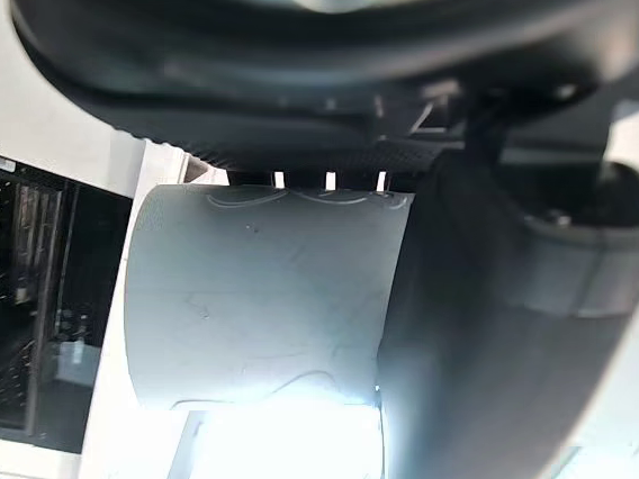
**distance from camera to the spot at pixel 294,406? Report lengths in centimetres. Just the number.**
7.6

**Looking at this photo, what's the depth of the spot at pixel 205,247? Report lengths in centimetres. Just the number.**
7.9

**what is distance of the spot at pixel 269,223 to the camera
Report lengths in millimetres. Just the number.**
81

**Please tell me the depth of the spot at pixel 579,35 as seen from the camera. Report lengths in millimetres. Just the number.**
40

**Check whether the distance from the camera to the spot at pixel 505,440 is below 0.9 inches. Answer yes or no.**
No.

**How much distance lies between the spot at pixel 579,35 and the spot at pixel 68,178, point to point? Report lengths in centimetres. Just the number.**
65.3

